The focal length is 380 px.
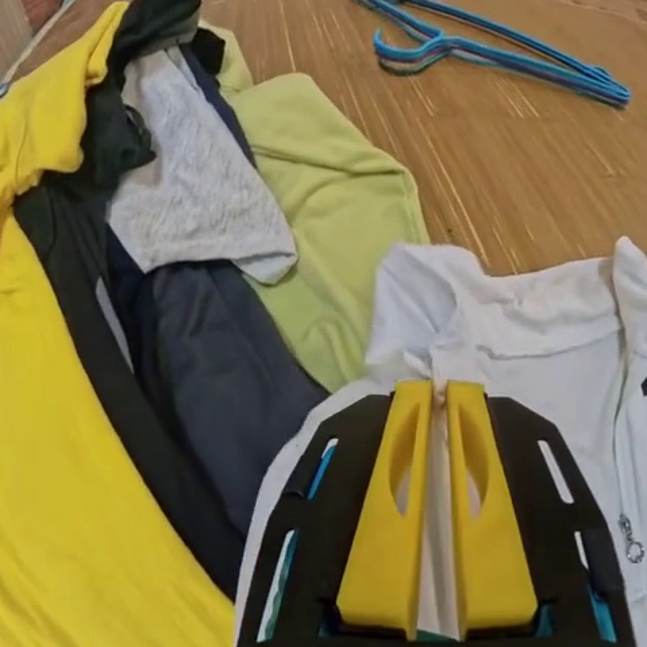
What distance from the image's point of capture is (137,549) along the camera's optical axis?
0.553ft

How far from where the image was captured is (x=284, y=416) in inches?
8.55

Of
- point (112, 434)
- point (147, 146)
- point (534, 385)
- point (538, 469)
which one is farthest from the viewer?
point (147, 146)

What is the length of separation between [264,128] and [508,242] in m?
0.206

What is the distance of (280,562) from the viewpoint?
67 mm

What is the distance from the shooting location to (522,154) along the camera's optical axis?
32.6cm

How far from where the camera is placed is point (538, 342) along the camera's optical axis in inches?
8.99

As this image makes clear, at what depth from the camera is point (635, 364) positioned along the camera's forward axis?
20.2cm

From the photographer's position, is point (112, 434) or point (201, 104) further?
point (201, 104)

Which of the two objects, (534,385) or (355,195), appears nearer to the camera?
(534,385)

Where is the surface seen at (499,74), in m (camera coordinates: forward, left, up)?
(0.398, -0.189, 0.323)

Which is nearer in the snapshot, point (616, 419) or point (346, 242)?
point (616, 419)

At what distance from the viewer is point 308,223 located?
287 millimetres

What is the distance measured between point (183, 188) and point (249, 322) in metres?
0.104

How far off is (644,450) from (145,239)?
1.185 ft

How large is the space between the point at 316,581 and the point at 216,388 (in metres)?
0.172

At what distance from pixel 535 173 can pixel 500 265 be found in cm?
12.8

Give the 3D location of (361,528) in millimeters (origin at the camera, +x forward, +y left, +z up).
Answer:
(71, -6, -41)

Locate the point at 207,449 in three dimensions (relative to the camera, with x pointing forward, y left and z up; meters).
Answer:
(0.204, 0.067, -0.065)

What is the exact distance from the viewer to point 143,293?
0.235m

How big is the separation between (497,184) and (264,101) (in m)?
0.206

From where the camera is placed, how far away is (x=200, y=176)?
0.257m

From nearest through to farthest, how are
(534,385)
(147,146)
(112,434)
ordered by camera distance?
(112,434) → (534,385) → (147,146)
